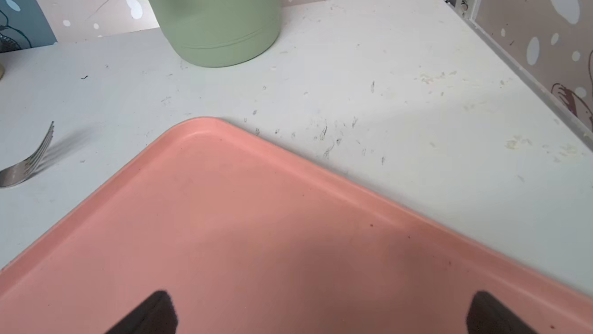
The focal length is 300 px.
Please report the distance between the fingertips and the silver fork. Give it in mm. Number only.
303
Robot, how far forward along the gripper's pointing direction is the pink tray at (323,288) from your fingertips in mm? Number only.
58
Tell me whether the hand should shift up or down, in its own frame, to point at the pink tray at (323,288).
down
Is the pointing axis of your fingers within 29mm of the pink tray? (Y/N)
N
